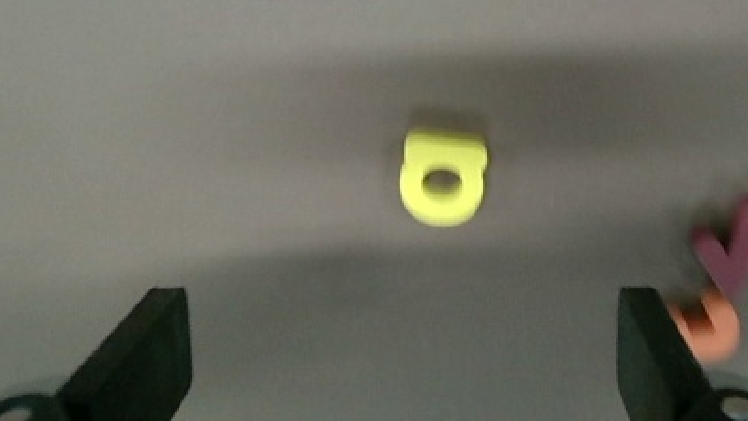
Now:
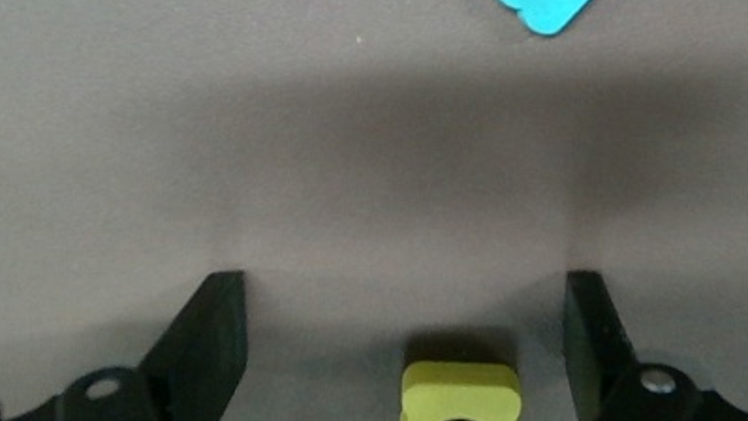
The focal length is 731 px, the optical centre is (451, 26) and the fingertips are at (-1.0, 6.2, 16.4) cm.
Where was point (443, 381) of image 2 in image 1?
[433, 137]
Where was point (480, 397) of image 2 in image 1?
[458, 153]
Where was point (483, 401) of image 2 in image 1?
[460, 156]
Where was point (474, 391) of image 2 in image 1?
[454, 149]
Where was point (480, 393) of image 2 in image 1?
[458, 151]
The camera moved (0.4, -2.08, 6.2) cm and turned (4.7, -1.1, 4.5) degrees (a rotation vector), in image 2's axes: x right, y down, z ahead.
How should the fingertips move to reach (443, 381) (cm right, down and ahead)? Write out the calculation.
Same point in image 1: (433, 137)
Lens distortion: small
Corrected for the turn = (433, 137) rotated by (-4.7, 1.1, -4.5) degrees = (458, 200)
Parallax in y = 200 - 381 = -181 px
Pixels from centre = 200 - 26 = 174 px
Depth = (focal length · move down - pixels from centre · move ahead) / parallax = (731 · (-2.08) - 174 · 6.2) / (-181) = (-1520.48 - 1078.8) / (-181) = -2599.28 / (-181) = 14.4 cm
Right of the camera = (x - centre x) · depth / focal length = (443 - 451) · 14.4 / 731 = -0.2 cm
Down from the camera = (y - centre y) · depth / focal length = (381 - 26) · 14.4 / 731 = 7.0 cm
Offset = (right, down, depth) - fingertips = (-0.2, 7.0, 14.4) - (-1.0, 6.2, 16.4) = (0.8, 0.8, -2.0) cm
Would the fingertips close on that exact spot? yes
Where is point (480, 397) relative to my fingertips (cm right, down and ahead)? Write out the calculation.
Same point in image 1: (458, 153)
Lens distortion: small
Corrected for the turn = (458, 153) rotated by (-4.7, 1.1, -4.5) degrees = (485, 214)
Parallax in y = 214 - 397 = -183 px
Pixels from centre = 214 - 26 = 188 px
Depth = (focal length · move down - pixels from centre · move ahead) / parallax = (731 · (-2.08) - 188 · 6.2) / (-183) = (-1520.48 - 1165.6) / (-183) = -2686.08 / (-183) = 14.7 cm
Right of the camera = (x - centre x) · depth / focal length = (480 - 451) · 14.7 / 731 = 0.6 cm
Down from the camera = (y - centre y) · depth / focal length = (397 - 26) · 14.7 / 731 = 7.5 cm
Offset = (right, down, depth) - fingertips = (0.6, 7.5, 14.7) - (-1.0, 6.2, 16.4) = (1.6, 1.3, -1.7) cm
Would the fingertips close on that exact spot? maybe
